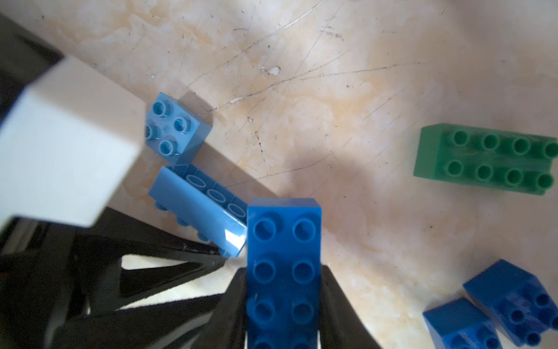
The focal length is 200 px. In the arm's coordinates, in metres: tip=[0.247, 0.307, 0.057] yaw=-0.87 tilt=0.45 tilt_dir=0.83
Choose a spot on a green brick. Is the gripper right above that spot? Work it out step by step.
Green brick: pixel (483, 160)
Going straight down, the gripper lands at: (281, 283)
Gap right in the picture: about 0.116 m
Gap up in the picture: about 0.058 m
Picture right, in the arm's axes = (cos(yaw), sin(yaw)) = (cos(-0.87), sin(-0.87)) = (0.645, -0.764)
Picture up, in the arm's axes = (-sin(yaw), cos(yaw)) = (0.764, 0.645)
Move = gap right * picture right + gap up * picture up = 0.116 * (0.645, -0.764) + 0.058 * (0.764, 0.645) = (0.119, -0.051) m
Target = tip + move = (0.247, 0.307) + (0.119, -0.051) = (0.366, 0.256) m
Distance to move = sqrt(0.119^2 + (-0.051)^2) = 0.129 m
Lined up (within 0.02 m)? 0.129 >= 0.02, so no
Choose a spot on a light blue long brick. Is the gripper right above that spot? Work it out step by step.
Light blue long brick: pixel (196, 202)
Going straight down, the gripper lands at: (281, 283)
Gap right in the picture: about -0.050 m
Gap up in the picture: about 0.033 m
Picture right, in the arm's axes = (cos(yaw), sin(yaw)) = (cos(-0.87), sin(-0.87)) = (0.645, -0.764)
Picture up, in the arm's axes = (-sin(yaw), cos(yaw)) = (0.764, 0.645)
Move = gap right * picture right + gap up * picture up = -0.050 * (0.645, -0.764) + 0.033 * (0.764, 0.645) = (-0.007, 0.059) m
Target = tip + move = (0.247, 0.307) + (-0.007, 0.059) = (0.240, 0.366) m
Distance to move = sqrt((-0.007)^2 + 0.059^2) = 0.059 m
Lined up (within 0.02 m)? 0.059 >= 0.02, so no
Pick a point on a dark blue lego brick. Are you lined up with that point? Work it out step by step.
Dark blue lego brick: pixel (283, 230)
Going straight down, the gripper lands at: (281, 283)
Gap right in the picture: about 0.001 m
Gap up in the picture: about 0.028 m
Picture right, in the arm's axes = (cos(yaw), sin(yaw)) = (cos(-0.87), sin(-0.87)) = (0.645, -0.764)
Picture up, in the arm's axes = (-sin(yaw), cos(yaw)) = (0.764, 0.645)
Move = gap right * picture right + gap up * picture up = 0.001 * (0.645, -0.764) + 0.028 * (0.764, 0.645) = (0.022, 0.017) m
Target = tip + move = (0.247, 0.307) + (0.022, 0.017) = (0.269, 0.324) m
Distance to move = sqrt(0.022^2 + 0.017^2) = 0.028 m
Lined up (within 0.02 m)? 0.028 >= 0.02, so no
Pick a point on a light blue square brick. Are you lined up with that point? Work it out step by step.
Light blue square brick: pixel (175, 129)
Going straight down, the gripper lands at: (281, 283)
Gap right in the picture: about -0.068 m
Gap up in the picture: about 0.074 m
Picture right, in the arm's axes = (cos(yaw), sin(yaw)) = (cos(-0.87), sin(-0.87)) = (0.645, -0.764)
Picture up, in the arm's axes = (-sin(yaw), cos(yaw)) = (0.764, 0.645)
Move = gap right * picture right + gap up * picture up = -0.068 * (0.645, -0.764) + 0.074 * (0.764, 0.645) = (0.013, 0.100) m
Target = tip + move = (0.247, 0.307) + (0.013, 0.100) = (0.260, 0.407) m
Distance to move = sqrt(0.013^2 + 0.100^2) = 0.101 m
Lined up (within 0.02 m)? 0.101 >= 0.02, so no
